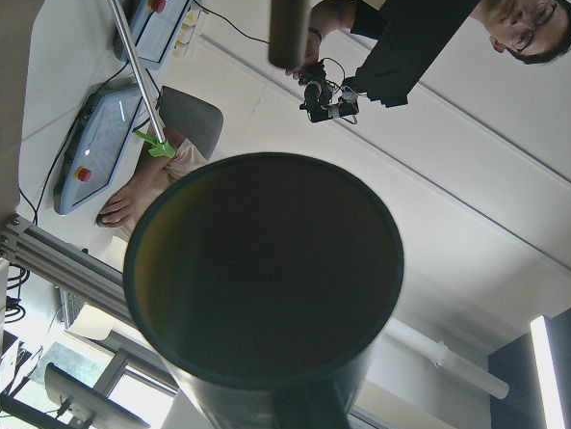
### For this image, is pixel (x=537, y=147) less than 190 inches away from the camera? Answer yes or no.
Yes.

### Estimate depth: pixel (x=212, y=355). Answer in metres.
Maybe 0.159 metres.

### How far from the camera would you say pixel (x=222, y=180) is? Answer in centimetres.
I'd say 14.4 centimetres.

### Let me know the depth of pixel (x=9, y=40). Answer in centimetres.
Maybe 41.3 centimetres.

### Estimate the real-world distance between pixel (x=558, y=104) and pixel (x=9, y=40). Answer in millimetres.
Roughly 2313 millimetres.

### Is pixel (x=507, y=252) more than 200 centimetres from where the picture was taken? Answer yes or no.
Yes.

